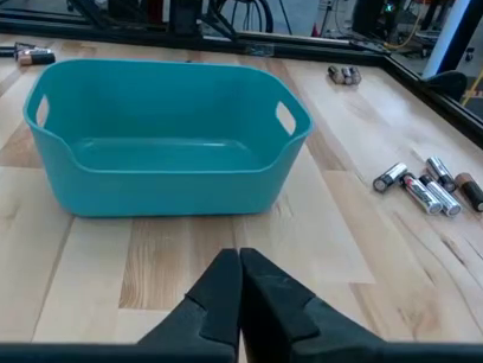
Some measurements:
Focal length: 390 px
For the dark cylindrical battery at column 469, row 186 to end up at the darker blue-teal bin at column 166, row 142, does it shift right or left?
Left
Do the gripper's fingertips sit more than 0.7 metres away from the silvery battery at column 422, row 193, measured in a straight line? Return a boolean.
False
